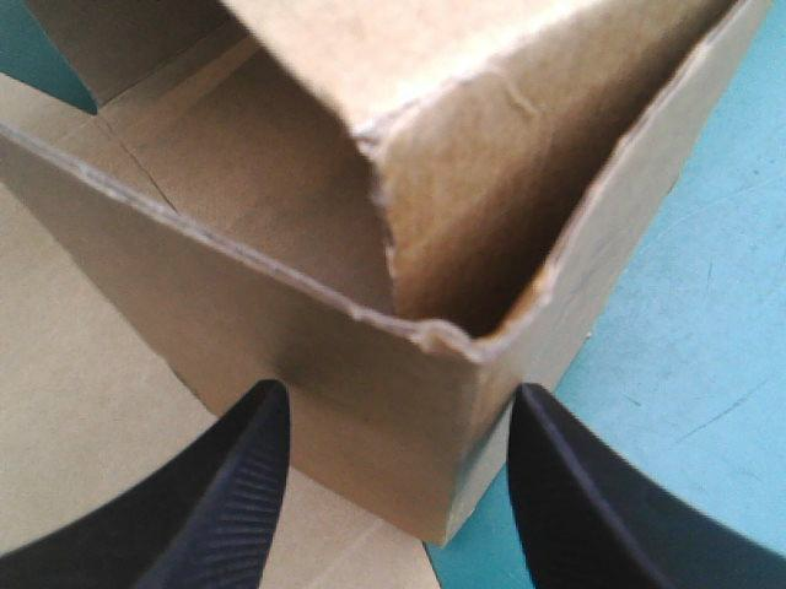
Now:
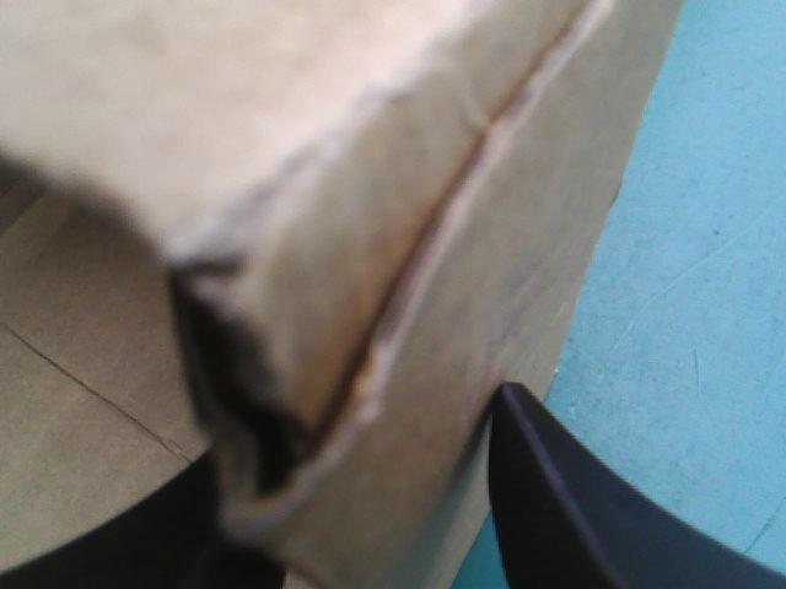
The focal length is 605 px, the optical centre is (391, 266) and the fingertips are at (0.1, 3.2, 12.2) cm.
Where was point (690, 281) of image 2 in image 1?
[722, 208]
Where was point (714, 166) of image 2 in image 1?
[770, 116]
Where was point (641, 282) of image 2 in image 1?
[679, 202]
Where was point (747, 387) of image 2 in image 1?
[749, 298]
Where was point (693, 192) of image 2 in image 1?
[745, 134]
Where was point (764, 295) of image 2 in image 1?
[783, 229]
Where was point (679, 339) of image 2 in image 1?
[700, 251]
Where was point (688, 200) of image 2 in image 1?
[739, 141]
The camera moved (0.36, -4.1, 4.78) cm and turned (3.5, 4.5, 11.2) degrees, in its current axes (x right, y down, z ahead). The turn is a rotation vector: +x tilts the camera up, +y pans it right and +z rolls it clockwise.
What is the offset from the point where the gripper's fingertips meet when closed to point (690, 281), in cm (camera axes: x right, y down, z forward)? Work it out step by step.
In image 1: (722, 208)
Lens distortion: small
Corrected for the turn = (722, 208) rotated by (-3.5, -4.5, -11.2) degrees = (648, 191)
Disparity in y = 191 - 281 = -90 px
Pixels from centre = 191 - 266 = -75 px
Depth = (focal length · move down - pixels from centre · move ahead) / disparity = (605 · (-4.1) - (-75) · 4.78) / (-90) = (-2480.5 - (-358.5)) / (-90) = -2122 / (-90) = 23.6 cm
Right of the camera ≈ 11.5 cm
Down from the camera ≈ 0.6 cm
From the fingertips = (right, down, depth) - fingertips = (11.5, 0.6, 23.6) - (0.1, 3.2, 12.2) = (11.4, -2.6, 11.4) cm
If I closed now, would that point be between the fingertips? no
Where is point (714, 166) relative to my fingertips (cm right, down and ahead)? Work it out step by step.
In image 1: (770, 116)
Lens distortion: small
Corrected for the turn = (770, 116) rotated by (-3.5, -4.5, -11.2) degrees = (672, 98)
Disparity in y = 98 - 166 = -68 px
Pixels from centre = 98 - 266 = -168 px
Depth = (focal length · move down - pixels from centre · move ahead) / disparity = (605 · (-4.1) - (-168) · 4.78) / (-68) = (-2480.5 - (-803.04)) / (-68) = -1677.46 / (-68) = 24.7 cm
Right of the camera ≈ 13.0 cm
Down from the camera ≈ -4.0 cm
From the fingertips = (right, down, depth) - fingertips = (13.0, -4.0, 24.7) - (0.1, 3.2, 12.2) = (12.9, -7.2, 12.5) cm
If I closed now, would that point be between the fingertips? no
